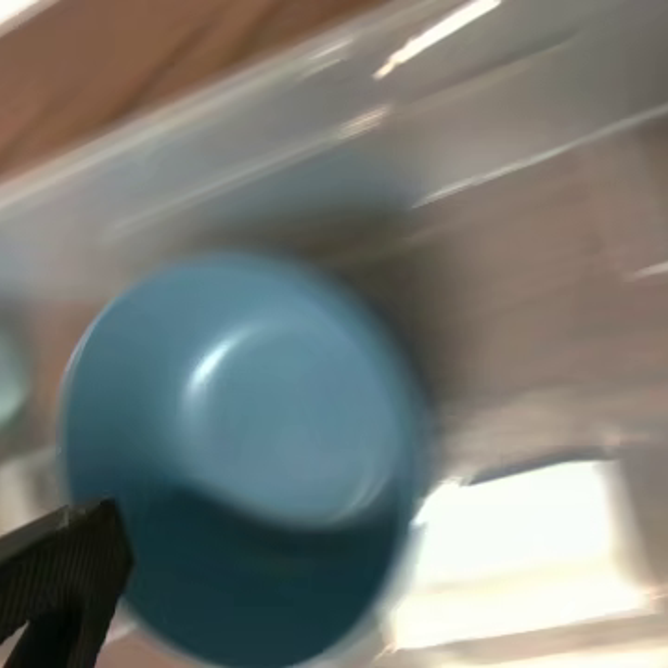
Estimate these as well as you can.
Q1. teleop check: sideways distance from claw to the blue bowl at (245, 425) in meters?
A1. 0.088 meters left to line up with the blue bowl.

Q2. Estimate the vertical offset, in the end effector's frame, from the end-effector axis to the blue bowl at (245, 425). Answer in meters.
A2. The gripper's vertical error to the blue bowl at (245, 425), expressed in its own frame, is 0.110 meters down.

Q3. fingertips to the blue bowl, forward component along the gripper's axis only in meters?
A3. About 0.202 meters.

